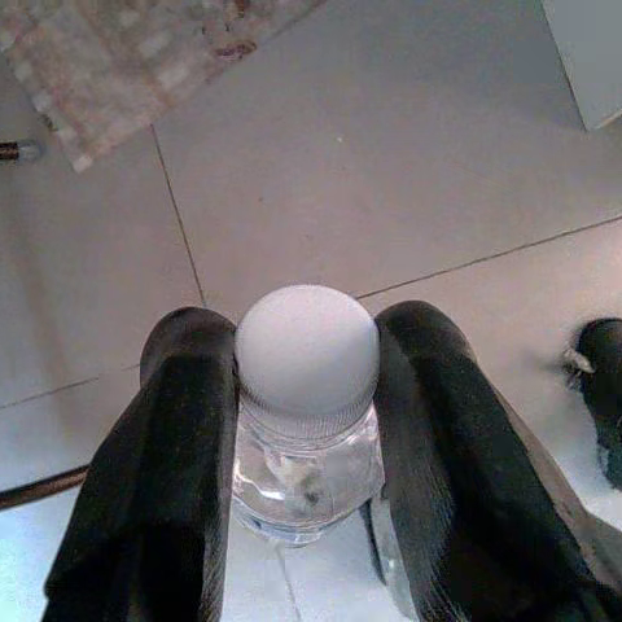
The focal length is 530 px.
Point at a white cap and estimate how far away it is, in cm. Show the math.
Pixel: (306, 340)
Endpoints: (307, 285), (307, 441)
Size in the image = 441 - 285 = 156 px
Physical size ≈ 2.8 cm
Depth = focal length · physical size / size in the image = 530 · 2.8 / 156 = 9.5 cm
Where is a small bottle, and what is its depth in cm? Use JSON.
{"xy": [309, 463], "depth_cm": 10.8}
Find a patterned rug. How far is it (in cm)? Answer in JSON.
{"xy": [101, 65], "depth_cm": 67.9}
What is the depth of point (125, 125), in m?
0.676
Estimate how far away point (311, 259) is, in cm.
64.6
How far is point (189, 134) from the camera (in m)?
0.666
